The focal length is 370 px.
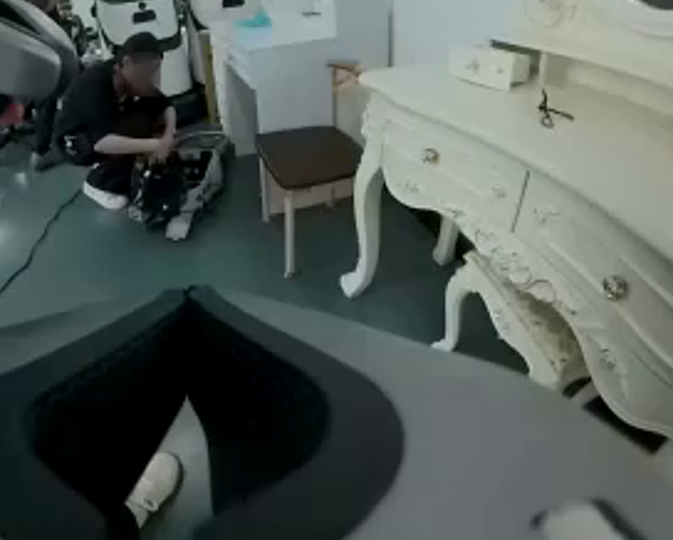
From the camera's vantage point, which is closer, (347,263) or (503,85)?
(503,85)

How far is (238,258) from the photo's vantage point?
5.161 ft

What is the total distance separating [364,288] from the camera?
147.8 cm

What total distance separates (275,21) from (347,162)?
991 millimetres

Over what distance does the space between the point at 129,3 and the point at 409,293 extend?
7.701ft

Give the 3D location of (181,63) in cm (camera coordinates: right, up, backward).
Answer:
(-107.0, 146.4, -226.6)

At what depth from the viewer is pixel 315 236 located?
169.5 cm

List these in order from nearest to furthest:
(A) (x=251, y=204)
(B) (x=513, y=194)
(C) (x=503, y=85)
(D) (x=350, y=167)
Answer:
(B) (x=513, y=194), (C) (x=503, y=85), (D) (x=350, y=167), (A) (x=251, y=204)

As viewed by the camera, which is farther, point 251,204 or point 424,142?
point 251,204

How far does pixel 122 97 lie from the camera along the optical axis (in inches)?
54.03

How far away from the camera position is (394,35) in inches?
57.24

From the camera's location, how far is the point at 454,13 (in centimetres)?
114.3

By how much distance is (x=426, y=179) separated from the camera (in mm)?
878

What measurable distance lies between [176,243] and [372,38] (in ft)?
4.097

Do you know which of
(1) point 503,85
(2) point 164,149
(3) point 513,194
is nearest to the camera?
(3) point 513,194

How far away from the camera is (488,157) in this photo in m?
0.730

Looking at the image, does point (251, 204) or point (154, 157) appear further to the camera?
point (251, 204)

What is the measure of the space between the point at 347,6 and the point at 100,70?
3.761ft

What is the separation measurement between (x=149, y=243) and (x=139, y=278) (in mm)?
215

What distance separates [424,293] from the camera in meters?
1.493

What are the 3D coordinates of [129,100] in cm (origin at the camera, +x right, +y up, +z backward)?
(-91.7, 73.1, -139.6)

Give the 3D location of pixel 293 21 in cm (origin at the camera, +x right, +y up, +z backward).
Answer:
(-15.1, 125.5, -166.2)

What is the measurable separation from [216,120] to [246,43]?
4.454 ft
